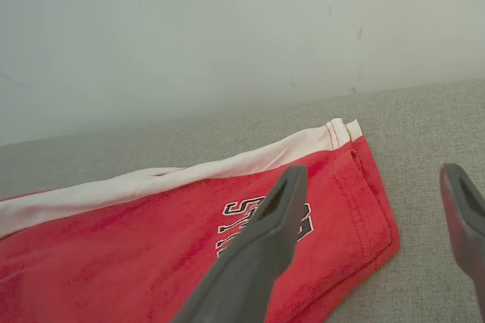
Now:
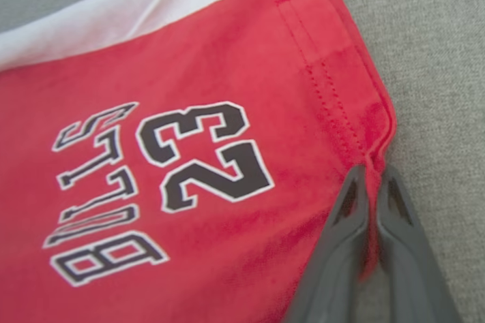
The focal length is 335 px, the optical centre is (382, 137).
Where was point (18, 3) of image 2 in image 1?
[188, 139]
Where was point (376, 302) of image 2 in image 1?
[387, 311]
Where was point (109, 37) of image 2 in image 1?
[257, 169]
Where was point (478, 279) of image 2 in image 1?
[438, 303]
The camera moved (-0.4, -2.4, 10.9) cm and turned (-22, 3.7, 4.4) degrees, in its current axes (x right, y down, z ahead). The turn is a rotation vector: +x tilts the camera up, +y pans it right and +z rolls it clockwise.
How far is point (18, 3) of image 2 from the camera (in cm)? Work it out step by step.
Match in image 1: (188, 139)
Lens distortion: too large to triangulate
Depth ≈ 17.6 cm
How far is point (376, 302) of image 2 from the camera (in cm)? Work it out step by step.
Match in image 1: (387, 311)
Lens distortion: small
Corrected for the turn = (387, 311) rotated by (22, -3.7, -4.4) degrees = (373, 169)
Disparity in y = 169 − 302 = -133 px
Pixels from centre = 169 − 137 = 32 px
Depth = (focal length × move down − pixels from centre × move ahead) ÷ disparity = (335 × (-2.4) − 32 × 10.9) ÷ (-133) = (-804 − 348.8) ÷ (-133) = -1152.8 ÷ (-133) = 8.7 cm
